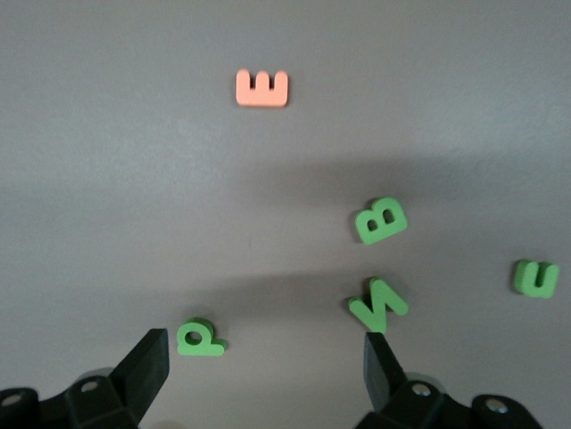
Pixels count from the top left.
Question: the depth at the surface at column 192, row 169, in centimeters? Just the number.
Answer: 22.7

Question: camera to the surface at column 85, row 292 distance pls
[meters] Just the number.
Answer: 0.238

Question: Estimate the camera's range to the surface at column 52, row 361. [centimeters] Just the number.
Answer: 24.5

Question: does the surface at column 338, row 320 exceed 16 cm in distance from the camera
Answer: Yep.

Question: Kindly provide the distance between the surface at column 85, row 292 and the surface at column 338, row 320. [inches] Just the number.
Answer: 7.0

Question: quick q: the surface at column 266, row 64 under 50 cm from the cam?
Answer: Yep.

